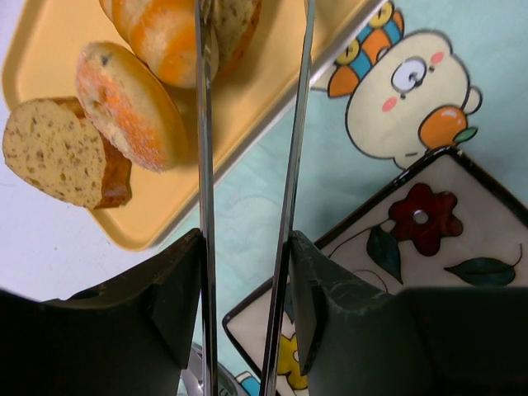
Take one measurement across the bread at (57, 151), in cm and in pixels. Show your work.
Physical size ~ 11.5 cm
Edge pixels: (19, 105), (105, 207)
Apparent size = sqrt((105 - 19)**2 + (207 - 105)**2) = 133 px
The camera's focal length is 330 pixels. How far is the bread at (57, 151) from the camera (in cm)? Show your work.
Depth = focal length * physical size / apparent size = 330 * 11.5 / 133 = 28.5 cm
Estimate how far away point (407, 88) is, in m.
0.183
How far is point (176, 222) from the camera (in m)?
0.275
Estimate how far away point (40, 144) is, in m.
0.273
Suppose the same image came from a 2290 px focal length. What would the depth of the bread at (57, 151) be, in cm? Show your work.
Depth = focal length * physical size / apparent size = 2290 * 11.5 / 133 = 198.0 cm
